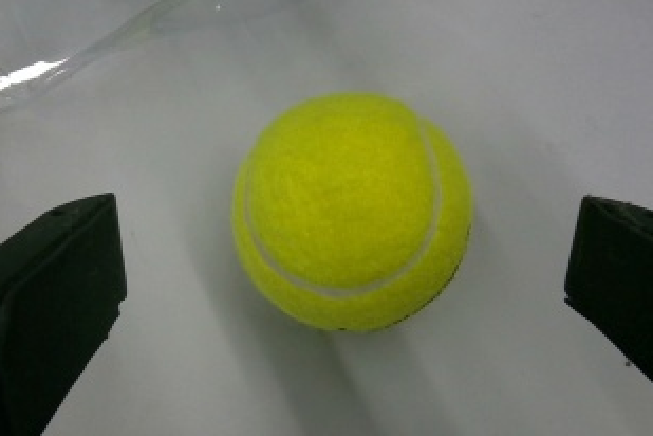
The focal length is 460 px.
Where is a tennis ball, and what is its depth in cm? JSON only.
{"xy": [351, 208], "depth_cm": 10.0}
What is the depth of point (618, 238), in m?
0.080
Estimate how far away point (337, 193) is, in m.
0.101
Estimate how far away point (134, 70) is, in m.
0.189
